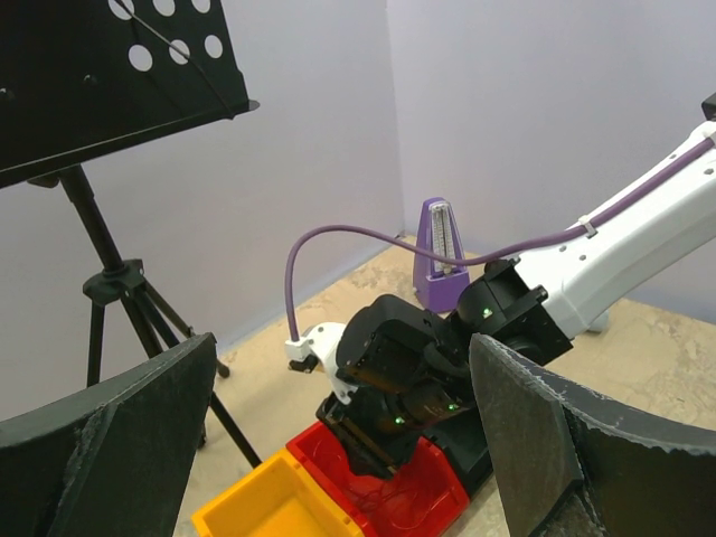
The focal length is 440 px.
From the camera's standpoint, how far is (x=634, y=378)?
0.639 m

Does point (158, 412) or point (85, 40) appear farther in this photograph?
point (85, 40)

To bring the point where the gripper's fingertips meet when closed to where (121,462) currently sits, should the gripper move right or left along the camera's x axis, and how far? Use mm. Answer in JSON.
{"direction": "left", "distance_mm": 42}

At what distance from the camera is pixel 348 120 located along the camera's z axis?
91.5cm

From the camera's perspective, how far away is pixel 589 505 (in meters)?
0.072

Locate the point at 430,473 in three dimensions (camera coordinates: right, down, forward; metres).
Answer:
(0.076, 0.234, 0.504)

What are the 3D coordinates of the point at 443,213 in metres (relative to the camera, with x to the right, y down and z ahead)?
(0.138, -0.104, 0.769)

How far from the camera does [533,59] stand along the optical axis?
0.756m

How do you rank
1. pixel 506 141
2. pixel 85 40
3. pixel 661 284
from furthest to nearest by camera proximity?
pixel 506 141, pixel 661 284, pixel 85 40

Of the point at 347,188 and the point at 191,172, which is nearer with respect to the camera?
the point at 191,172

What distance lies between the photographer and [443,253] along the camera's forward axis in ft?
2.611

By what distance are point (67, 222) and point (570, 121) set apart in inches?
31.96

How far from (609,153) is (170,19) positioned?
2.249 feet

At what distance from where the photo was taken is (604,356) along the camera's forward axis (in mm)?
683

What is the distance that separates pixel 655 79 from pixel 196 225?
0.756 metres

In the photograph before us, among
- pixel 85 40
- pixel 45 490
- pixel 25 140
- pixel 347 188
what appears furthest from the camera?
pixel 347 188

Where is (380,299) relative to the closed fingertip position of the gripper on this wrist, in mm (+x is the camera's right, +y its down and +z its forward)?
(20, -3, 190)

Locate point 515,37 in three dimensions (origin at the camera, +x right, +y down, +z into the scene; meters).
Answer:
(0.264, -0.413, 0.761)

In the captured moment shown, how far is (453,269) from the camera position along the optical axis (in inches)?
31.75

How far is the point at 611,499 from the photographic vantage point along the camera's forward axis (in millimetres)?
65

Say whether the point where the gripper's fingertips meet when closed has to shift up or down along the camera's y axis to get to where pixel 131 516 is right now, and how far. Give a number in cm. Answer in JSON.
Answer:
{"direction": "down", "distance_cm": 2.8}

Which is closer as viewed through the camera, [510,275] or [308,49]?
[510,275]

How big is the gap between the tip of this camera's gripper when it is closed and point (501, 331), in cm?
19.5

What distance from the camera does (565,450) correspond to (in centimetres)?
8.0

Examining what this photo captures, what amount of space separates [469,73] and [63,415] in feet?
2.991

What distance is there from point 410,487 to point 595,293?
0.351 m

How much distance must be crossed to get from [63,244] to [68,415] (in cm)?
64.2
